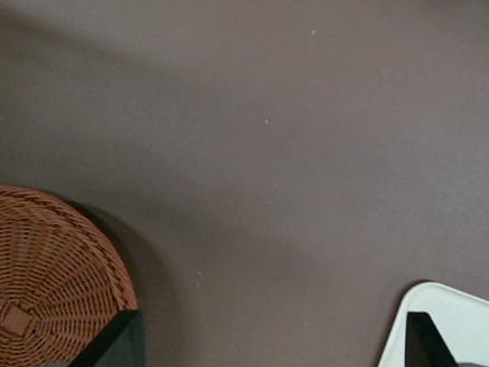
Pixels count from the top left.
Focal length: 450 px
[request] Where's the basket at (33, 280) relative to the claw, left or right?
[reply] Hmm, left.
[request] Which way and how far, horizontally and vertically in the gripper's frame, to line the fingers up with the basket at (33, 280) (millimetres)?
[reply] Move 287 mm left and 114 mm down.
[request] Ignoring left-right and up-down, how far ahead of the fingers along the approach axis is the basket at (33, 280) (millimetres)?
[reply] It's 303 mm.
